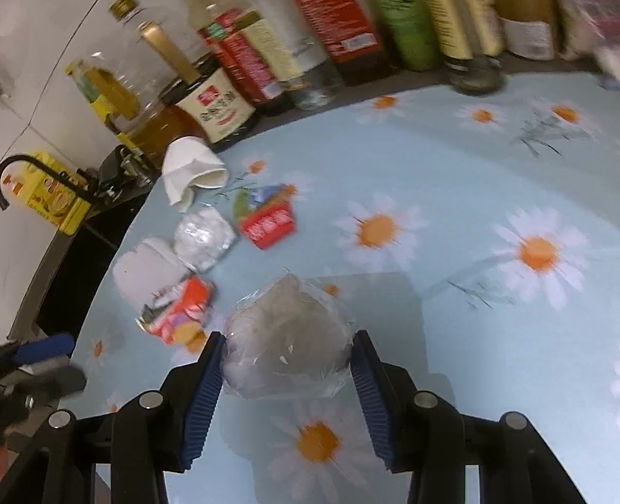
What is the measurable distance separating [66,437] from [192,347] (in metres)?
0.194

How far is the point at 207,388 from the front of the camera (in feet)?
0.277

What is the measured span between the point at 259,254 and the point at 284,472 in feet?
0.539

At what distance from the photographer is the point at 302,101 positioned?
0.341m

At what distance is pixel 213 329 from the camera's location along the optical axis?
23.5 cm

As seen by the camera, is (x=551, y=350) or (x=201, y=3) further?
(x=201, y=3)

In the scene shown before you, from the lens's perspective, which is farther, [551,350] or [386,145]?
[386,145]

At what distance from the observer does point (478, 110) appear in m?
0.220

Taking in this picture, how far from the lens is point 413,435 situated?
2.54 inches

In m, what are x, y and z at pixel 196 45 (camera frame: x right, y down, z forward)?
(-0.143, -0.274, 0.336)

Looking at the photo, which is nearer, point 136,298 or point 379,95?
point 136,298

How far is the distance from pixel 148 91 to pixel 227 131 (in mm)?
143

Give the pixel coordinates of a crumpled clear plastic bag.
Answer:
(287, 338)

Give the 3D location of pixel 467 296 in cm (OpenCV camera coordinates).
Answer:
(8.5, 2.3, 15.5)

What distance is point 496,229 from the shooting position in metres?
0.165

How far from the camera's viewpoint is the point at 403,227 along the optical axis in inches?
7.89

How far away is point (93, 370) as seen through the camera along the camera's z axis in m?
0.296

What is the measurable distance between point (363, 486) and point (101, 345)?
0.335 metres
